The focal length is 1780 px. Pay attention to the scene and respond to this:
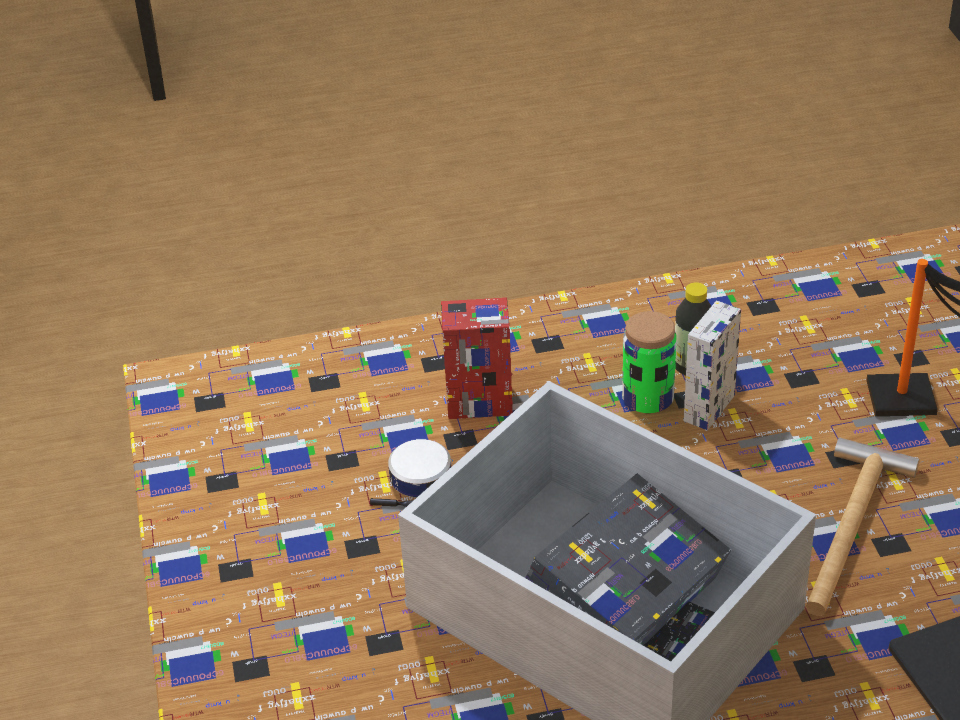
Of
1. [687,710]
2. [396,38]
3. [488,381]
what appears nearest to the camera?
[687,710]

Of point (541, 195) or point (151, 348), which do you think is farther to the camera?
point (541, 195)

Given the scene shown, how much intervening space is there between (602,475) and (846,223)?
1926 mm

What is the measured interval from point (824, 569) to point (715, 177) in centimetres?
210.5

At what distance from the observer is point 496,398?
2.500 metres

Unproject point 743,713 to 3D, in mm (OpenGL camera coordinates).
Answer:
(313, -420, -2119)

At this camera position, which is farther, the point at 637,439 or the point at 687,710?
the point at 637,439

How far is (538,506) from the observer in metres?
2.384

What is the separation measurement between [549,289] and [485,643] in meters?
1.834

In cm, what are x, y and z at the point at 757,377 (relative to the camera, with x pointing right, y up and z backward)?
(39.9, -2.5, -256.5)

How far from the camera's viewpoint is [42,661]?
10.501 feet

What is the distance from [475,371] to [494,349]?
0.154 feet

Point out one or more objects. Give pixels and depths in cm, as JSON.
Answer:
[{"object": "jar", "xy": [649, 362], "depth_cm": 244.6}]

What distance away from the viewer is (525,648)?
2.130 m

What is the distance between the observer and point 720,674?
6.830ft

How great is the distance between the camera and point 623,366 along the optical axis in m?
2.491

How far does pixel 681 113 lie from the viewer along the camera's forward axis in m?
4.445

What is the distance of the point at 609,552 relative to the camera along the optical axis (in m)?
2.181
